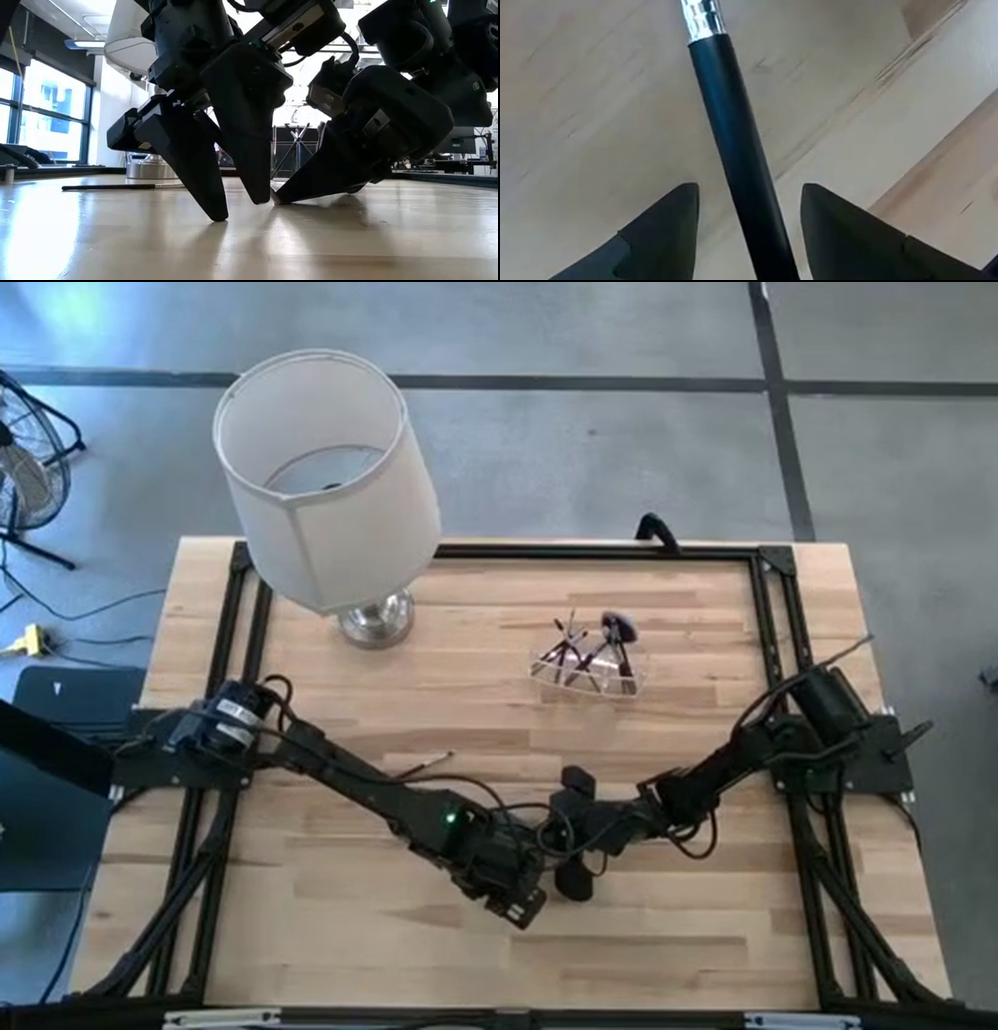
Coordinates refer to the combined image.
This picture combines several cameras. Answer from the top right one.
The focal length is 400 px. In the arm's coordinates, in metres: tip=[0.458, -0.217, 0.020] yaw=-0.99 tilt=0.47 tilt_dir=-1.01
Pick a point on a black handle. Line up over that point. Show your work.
Black handle: at (735, 144)
Going straight down, the gripper lands at: (745, 195)
Error right in the picture ≈ -0.014 m
Error up in the picture ≈ 0.025 m
Picture right, in the arm's axes = (cos(yaw), sin(yaw)) = (cos(-0.99), sin(-0.99)) = (0.549, -0.836)
Picture up, in the arm's axes = (-sin(yaw), cos(yaw)) = (0.836, 0.549)
Move = error right * picture right + error up * picture up = -0.014 * (0.549, -0.836) + 0.025 * (0.836, 0.549) = (0.013, 0.025) m
New position = tip + move = (0.458, -0.217) + (0.013, 0.025) = (0.471, -0.192) m
Length of the move = sqrt(0.013^2 + 0.025^2) = 0.028 m
Lined up already (within 0.02 m)? 0.028 >= 0.02, so no
